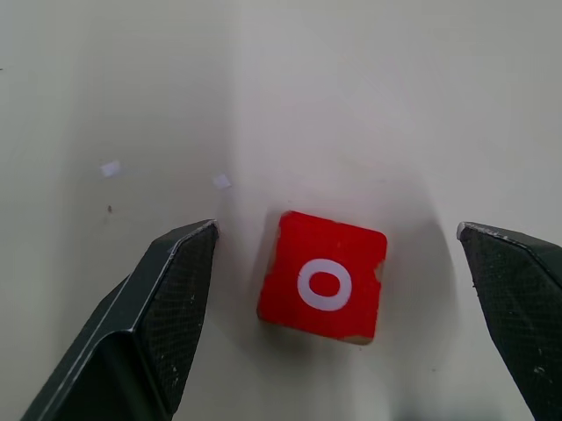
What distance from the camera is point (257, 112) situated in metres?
0.115

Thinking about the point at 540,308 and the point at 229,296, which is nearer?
the point at 540,308

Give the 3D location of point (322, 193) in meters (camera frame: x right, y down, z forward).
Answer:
(0.015, -0.005, 0.109)

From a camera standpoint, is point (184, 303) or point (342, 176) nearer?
point (184, 303)

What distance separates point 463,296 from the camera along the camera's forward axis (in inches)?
4.04

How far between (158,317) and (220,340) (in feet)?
0.118

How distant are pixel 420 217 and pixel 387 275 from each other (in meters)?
0.021

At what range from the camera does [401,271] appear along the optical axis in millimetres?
104

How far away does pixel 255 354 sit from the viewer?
0.313 feet

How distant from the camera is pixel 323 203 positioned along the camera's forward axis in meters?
0.109

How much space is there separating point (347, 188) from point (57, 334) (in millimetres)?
94

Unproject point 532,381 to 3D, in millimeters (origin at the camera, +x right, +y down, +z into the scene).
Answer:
(52, 35, 69)

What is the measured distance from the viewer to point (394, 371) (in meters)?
0.097

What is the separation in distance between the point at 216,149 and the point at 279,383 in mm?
72

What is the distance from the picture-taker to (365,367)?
0.097m

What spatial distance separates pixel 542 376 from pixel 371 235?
0.155 ft

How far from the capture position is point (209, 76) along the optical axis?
0.383 feet

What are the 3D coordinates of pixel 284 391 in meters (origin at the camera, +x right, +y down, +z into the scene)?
(0.002, 0.050, 0.094)

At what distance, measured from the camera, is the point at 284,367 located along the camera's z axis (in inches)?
3.76

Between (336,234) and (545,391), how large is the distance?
0.180ft
